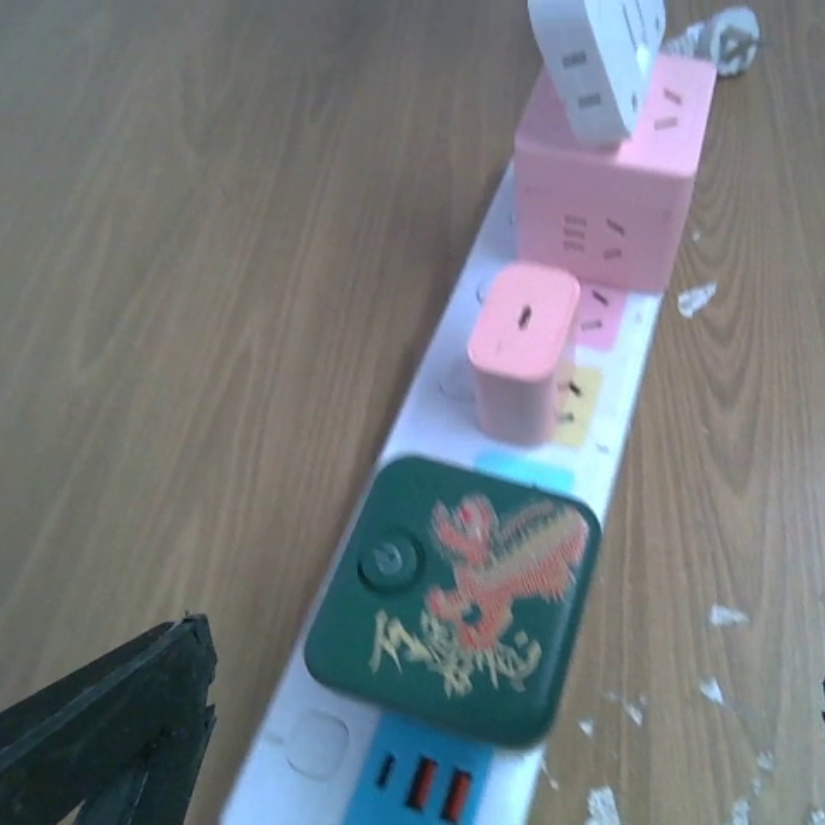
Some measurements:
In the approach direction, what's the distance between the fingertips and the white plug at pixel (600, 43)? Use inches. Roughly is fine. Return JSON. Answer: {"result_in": 5}
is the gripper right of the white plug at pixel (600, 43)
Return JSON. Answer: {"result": false}
